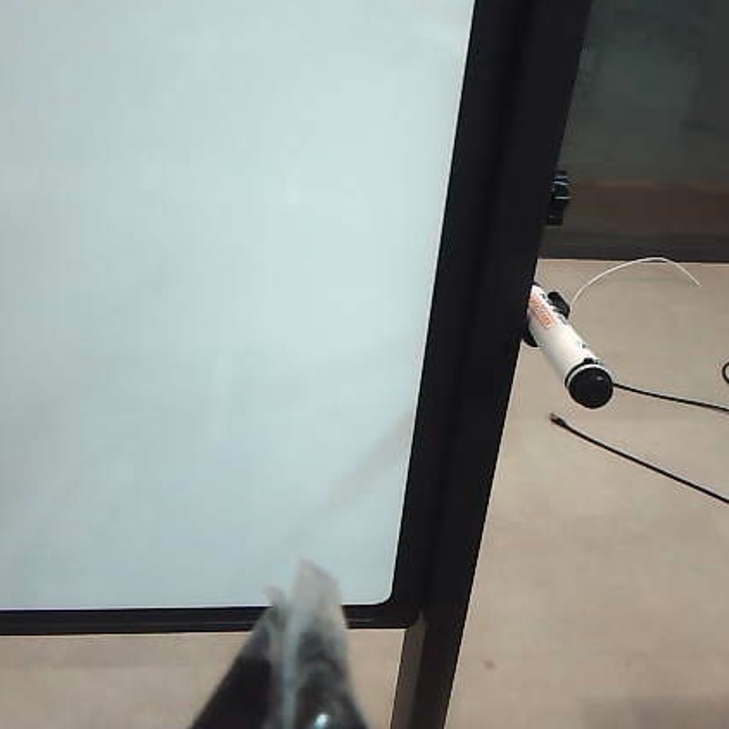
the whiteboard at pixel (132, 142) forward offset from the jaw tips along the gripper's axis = 20.9cm
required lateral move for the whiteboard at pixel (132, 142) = left
